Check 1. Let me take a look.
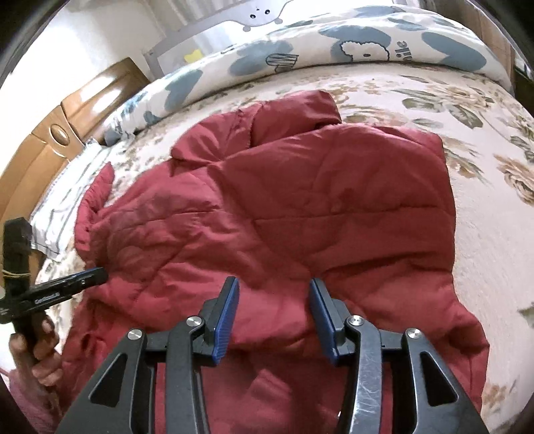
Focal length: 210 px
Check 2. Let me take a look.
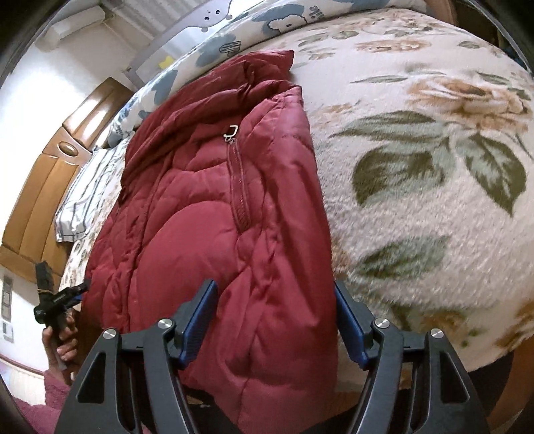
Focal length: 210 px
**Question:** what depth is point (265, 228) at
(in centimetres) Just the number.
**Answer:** 12.4

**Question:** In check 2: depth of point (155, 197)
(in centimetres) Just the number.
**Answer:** 22.2

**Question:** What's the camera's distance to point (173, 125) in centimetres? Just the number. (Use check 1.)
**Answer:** 55.6

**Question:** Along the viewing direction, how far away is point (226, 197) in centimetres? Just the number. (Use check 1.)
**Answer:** 15.0

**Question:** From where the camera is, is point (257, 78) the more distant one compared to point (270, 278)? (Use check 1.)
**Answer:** yep

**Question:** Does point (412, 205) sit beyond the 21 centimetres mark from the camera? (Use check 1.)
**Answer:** nope

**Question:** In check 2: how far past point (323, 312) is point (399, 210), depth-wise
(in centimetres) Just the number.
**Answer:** 2.8

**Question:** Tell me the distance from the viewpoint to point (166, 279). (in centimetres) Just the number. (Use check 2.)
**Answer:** 13.3

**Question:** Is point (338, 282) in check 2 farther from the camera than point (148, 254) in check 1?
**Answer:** nope

